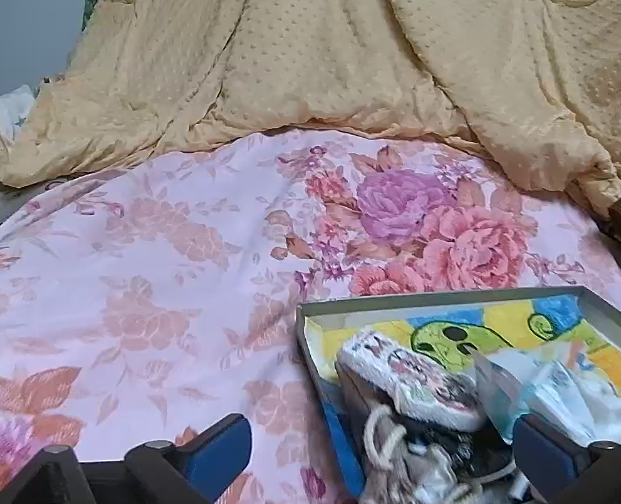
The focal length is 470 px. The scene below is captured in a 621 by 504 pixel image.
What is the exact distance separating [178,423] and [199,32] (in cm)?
71.4

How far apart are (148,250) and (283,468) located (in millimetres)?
229

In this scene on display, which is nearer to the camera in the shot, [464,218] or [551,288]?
[551,288]

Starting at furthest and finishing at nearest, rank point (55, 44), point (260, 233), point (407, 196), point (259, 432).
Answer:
1. point (55, 44)
2. point (407, 196)
3. point (260, 233)
4. point (259, 432)

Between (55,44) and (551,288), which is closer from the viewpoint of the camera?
(551,288)

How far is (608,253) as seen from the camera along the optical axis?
0.572 metres

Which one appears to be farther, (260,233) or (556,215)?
(556,215)

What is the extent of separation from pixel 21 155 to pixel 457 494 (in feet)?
1.890

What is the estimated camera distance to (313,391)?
0.340m

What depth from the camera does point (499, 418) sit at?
237mm

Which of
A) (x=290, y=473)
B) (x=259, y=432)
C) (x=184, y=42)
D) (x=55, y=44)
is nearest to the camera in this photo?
(x=290, y=473)

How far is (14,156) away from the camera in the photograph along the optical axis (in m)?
0.488

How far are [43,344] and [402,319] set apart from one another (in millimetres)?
329

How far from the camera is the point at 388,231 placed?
1.837 feet

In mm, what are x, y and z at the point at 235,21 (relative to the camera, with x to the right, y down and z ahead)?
(-138, -394, 729)

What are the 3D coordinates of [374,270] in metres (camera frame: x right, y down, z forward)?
(0.072, 0.021, 0.524)

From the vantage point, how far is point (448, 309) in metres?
0.468

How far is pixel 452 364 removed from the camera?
40.4 centimetres

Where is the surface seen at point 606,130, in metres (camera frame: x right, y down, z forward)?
(0.476, -0.218, 0.647)

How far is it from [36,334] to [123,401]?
0.228 feet

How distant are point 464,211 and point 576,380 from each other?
0.361 metres

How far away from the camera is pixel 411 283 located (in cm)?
51.5

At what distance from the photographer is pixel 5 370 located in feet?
0.704
